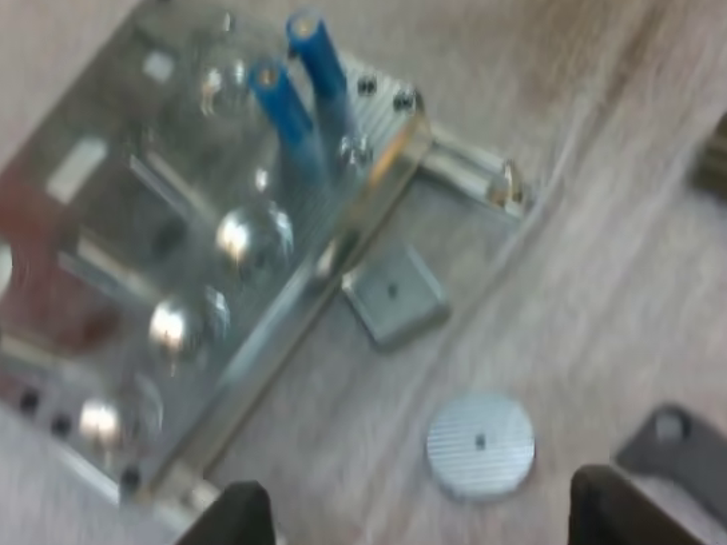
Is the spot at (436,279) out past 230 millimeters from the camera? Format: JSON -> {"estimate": true}
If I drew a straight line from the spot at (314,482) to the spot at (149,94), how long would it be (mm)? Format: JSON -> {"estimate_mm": 224}
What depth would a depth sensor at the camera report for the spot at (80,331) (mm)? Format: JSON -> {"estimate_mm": 402}
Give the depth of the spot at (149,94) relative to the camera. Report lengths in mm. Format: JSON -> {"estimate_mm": 445}
